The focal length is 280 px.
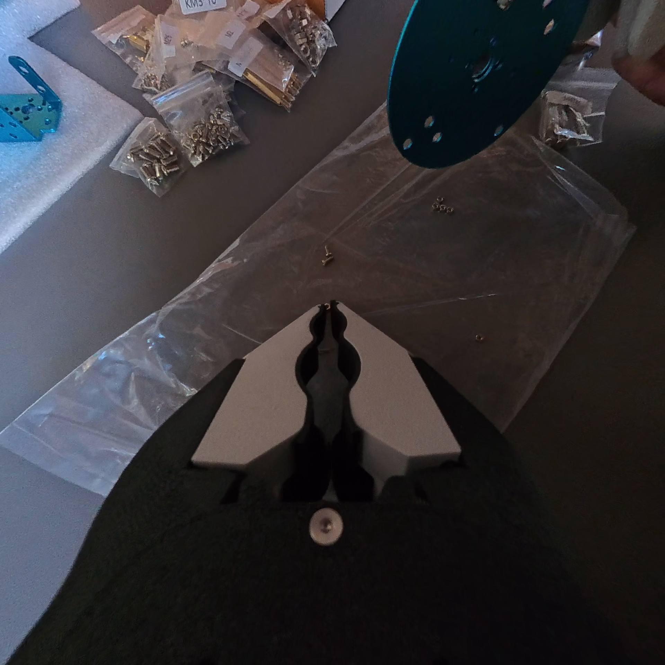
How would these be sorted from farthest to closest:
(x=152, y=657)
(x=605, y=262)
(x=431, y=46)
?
1. (x=605, y=262)
2. (x=431, y=46)
3. (x=152, y=657)

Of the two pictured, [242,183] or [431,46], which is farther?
[242,183]

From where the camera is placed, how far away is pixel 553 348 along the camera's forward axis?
15.0 centimetres

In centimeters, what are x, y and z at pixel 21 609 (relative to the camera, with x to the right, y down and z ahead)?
(-13.8, 12.3, 12.4)

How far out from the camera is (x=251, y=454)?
65mm

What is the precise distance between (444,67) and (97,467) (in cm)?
23.3

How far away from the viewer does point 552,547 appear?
0.051 meters

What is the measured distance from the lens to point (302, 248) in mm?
163

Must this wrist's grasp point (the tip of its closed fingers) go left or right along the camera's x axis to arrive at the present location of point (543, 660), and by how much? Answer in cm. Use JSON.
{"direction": "right", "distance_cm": 2.8}

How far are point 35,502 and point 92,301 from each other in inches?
3.99

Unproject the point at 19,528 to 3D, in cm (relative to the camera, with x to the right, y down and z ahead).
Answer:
(-14.7, 9.2, 13.1)

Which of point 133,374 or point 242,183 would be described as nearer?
point 133,374

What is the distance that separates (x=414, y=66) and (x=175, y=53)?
15.9 cm

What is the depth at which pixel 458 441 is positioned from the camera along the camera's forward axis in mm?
69

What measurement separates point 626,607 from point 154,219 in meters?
0.308

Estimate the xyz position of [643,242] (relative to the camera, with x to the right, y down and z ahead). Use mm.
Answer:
(183, -53, 164)

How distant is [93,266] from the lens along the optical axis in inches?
6.32

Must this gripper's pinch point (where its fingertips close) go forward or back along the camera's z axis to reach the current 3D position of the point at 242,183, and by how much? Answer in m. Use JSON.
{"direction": "forward", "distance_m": 0.021}

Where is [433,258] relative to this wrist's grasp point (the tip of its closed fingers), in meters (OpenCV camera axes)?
(0.059, -0.028, 0.009)

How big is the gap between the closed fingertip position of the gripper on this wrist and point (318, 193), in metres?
0.074

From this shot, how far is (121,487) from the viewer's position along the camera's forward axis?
5.9cm

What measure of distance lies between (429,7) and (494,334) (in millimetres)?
135

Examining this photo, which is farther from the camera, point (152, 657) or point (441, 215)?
point (441, 215)

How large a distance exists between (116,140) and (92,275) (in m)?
0.091

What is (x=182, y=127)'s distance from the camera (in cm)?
17.2

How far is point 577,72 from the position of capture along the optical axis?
180 mm

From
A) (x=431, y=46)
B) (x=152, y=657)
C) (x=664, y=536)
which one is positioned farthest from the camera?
(x=664, y=536)
